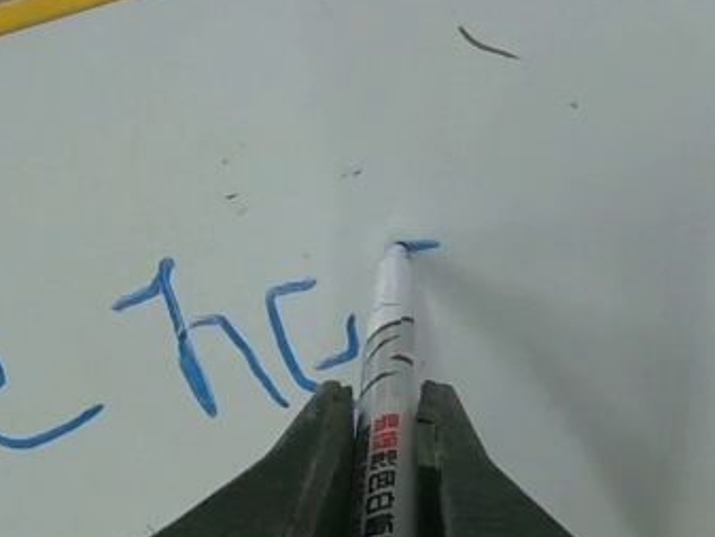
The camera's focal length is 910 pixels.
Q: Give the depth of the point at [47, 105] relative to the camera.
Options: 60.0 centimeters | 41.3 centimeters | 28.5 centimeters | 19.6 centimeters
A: 19.6 centimeters
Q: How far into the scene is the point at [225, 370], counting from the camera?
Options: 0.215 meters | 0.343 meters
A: 0.215 meters
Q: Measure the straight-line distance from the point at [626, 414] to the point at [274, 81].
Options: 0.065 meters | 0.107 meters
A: 0.107 meters
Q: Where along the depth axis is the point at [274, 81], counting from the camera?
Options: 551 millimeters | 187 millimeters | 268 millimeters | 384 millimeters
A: 187 millimeters
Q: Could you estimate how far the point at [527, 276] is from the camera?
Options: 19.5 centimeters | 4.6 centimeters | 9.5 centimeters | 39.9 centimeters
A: 19.5 centimeters
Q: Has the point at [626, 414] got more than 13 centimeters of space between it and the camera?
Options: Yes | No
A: Yes
